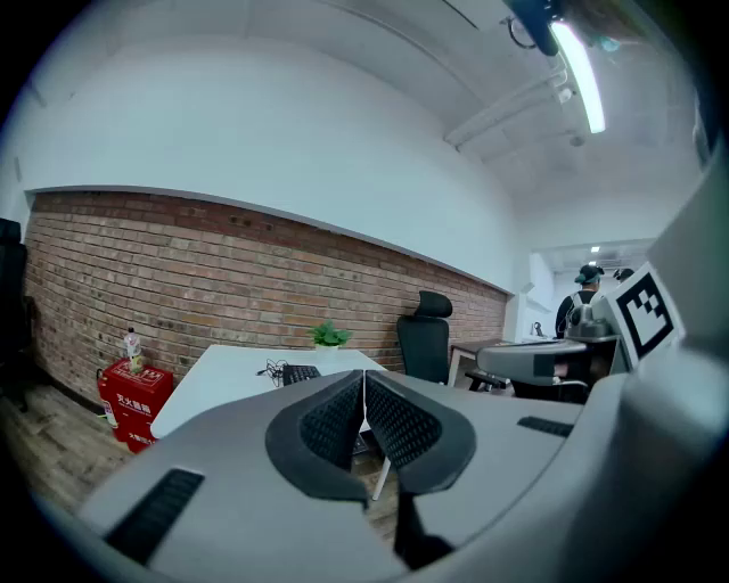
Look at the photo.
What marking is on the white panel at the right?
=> It has a black and white square fiducial marker on it.
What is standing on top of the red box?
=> A plastic bottle
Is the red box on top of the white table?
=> No, the red box is on the floor beside the table.
Distance from camera to the surface at <211, 233>: does it exceed 10 inches? Answer in JSON.
=> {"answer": true}
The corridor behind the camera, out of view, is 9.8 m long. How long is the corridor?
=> The corridor is 9.8 m long.
